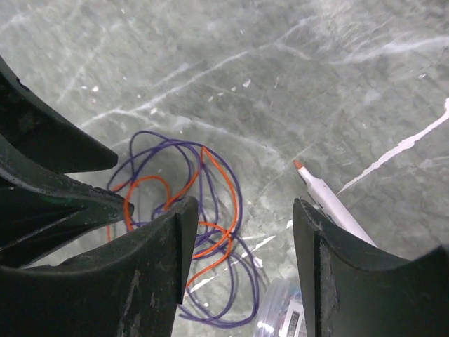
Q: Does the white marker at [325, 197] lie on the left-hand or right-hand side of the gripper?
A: Right
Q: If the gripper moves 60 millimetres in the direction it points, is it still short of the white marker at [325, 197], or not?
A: No
